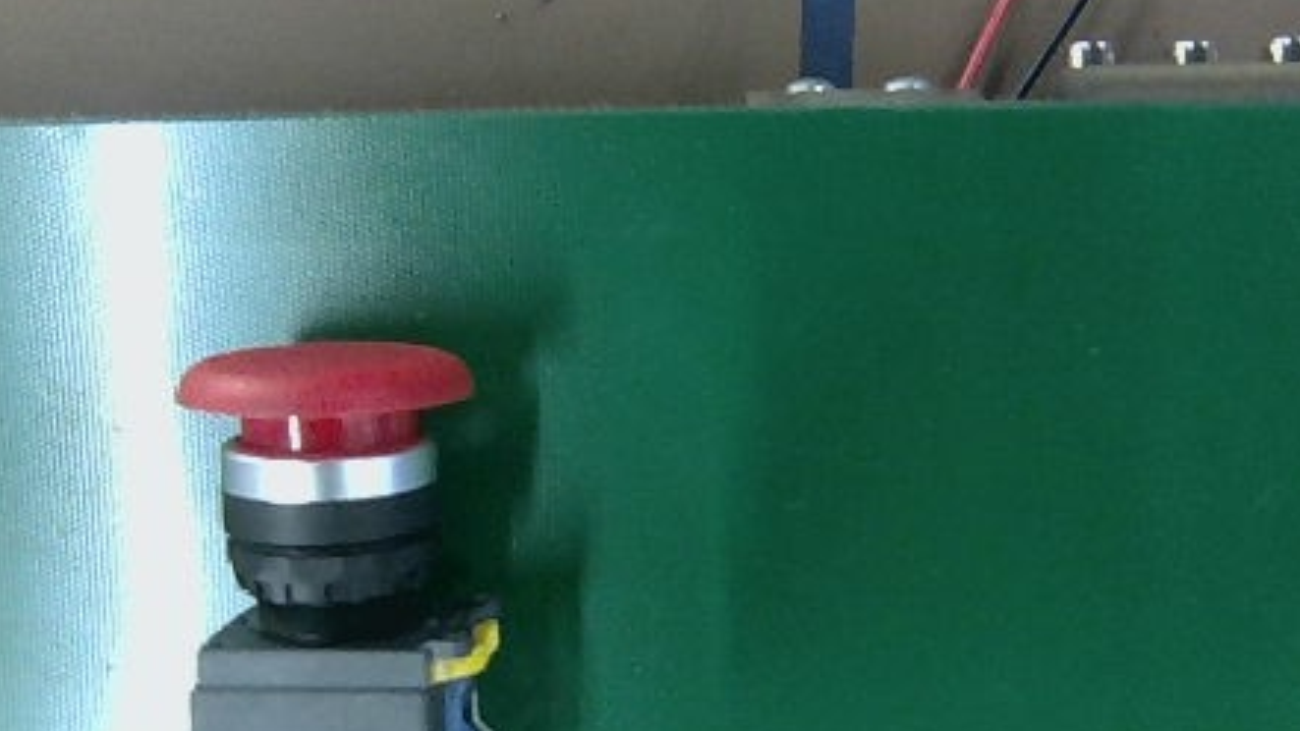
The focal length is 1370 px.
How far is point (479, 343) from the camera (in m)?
0.206
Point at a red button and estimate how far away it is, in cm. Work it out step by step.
Position in the image: (319, 396)
Opposite edges: (178, 399), (464, 399)
Span in pixels = 464 - 178 = 286 px
Physical span ≈ 3.9 cm
Depth = focal length * physical span / span in pixels = 1370 * 3.9 / 286 = 18.7 cm
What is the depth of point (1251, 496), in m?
0.200
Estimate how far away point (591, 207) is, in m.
0.202
